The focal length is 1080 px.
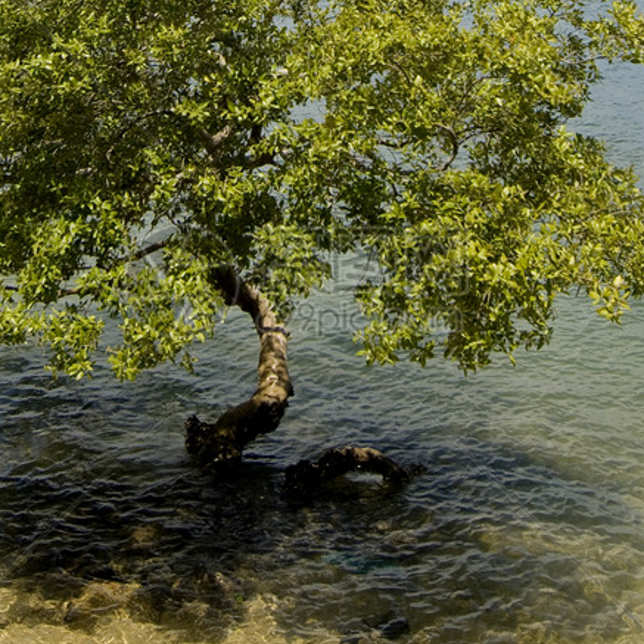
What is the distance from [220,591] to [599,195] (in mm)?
9427

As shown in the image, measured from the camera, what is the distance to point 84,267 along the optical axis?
1845 centimetres

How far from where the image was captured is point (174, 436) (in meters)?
24.6

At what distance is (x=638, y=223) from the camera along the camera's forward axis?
1657cm

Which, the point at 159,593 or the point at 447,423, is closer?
the point at 159,593

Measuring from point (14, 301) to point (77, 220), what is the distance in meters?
1.66

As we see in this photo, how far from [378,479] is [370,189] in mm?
7991

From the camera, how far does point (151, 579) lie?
1943cm

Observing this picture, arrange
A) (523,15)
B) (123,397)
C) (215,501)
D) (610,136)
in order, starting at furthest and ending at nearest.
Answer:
1. (610,136)
2. (123,397)
3. (215,501)
4. (523,15)

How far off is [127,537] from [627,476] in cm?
1078

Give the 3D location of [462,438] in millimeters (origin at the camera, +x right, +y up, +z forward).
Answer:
(3233, -2681, 25070)

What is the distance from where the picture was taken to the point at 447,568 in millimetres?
20065

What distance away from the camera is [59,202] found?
701 inches

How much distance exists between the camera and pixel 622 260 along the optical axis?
661 inches

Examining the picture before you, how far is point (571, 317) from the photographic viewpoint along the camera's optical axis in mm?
31957

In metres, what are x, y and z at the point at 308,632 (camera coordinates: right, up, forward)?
(-0.23, -5.18, 18.17)

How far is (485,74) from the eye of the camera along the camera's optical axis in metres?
16.8

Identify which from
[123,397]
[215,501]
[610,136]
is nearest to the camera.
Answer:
[215,501]

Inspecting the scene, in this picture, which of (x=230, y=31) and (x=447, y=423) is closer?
(x=230, y=31)

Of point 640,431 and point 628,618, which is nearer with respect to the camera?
point 628,618

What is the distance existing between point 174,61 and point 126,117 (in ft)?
4.53

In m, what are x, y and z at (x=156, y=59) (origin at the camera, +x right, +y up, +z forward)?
(-2.72, 4.32, 17.50)

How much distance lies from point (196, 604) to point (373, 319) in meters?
6.04
